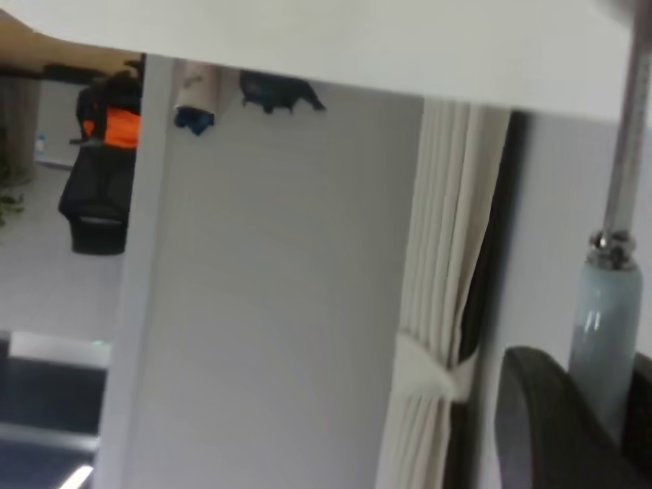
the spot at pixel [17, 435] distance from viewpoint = 4.336 meters
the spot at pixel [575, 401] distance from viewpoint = 0.103 meters
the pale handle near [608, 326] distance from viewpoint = 0.111 meters
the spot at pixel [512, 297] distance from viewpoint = 1.155 meters
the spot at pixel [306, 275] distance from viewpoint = 1.587 meters
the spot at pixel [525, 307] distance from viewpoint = 1.093 meters
